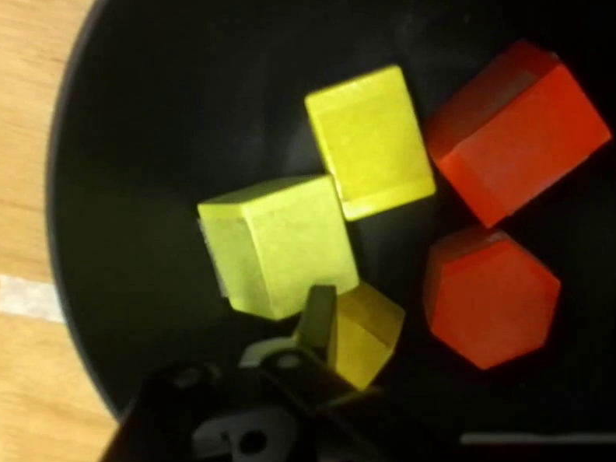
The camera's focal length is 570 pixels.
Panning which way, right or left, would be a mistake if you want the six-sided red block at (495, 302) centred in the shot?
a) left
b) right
a
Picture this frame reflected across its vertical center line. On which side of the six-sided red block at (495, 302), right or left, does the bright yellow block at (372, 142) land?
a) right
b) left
a
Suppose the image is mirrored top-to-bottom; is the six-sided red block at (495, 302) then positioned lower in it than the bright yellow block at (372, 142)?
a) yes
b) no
b
